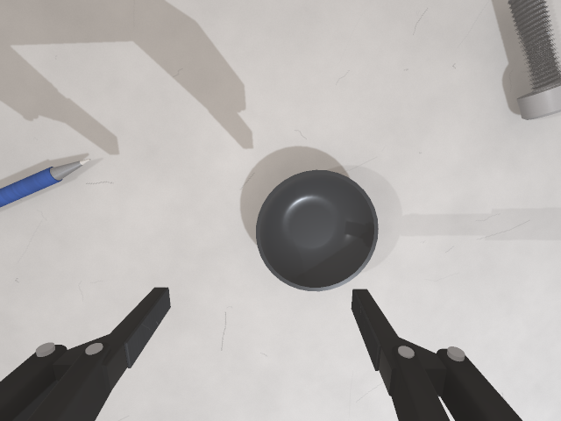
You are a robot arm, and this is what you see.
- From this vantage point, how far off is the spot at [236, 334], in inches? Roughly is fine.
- 10 in
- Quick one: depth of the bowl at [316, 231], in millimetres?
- 235 mm
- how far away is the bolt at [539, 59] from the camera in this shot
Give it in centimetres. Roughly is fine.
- 21 cm
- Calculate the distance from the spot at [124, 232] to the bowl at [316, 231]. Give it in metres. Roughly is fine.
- 0.15 m
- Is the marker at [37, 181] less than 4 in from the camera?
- no
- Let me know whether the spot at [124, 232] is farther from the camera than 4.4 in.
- yes
